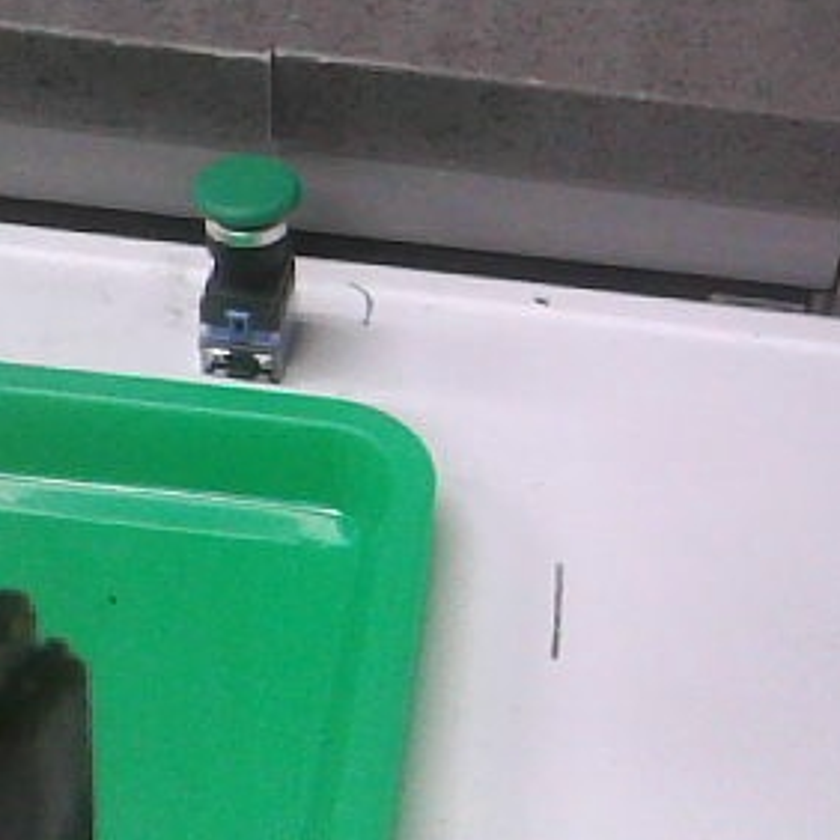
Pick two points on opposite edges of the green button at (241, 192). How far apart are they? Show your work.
True span ≈ 3.5 cm
Edges: (195, 192), (299, 192)
Span in the image = 299 - 195 = 104 px
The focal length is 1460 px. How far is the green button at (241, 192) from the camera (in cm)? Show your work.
Distance = focal length × true span / span in the image = 1460 × 3.5 / 104 = 49.1 cm
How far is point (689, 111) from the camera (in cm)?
53.4
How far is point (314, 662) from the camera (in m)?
0.435
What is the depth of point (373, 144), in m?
0.557
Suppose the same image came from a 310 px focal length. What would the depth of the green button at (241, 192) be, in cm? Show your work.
Distance = focal length × true span / span in the image = 310 × 3.5 / 104 = 10.4 cm
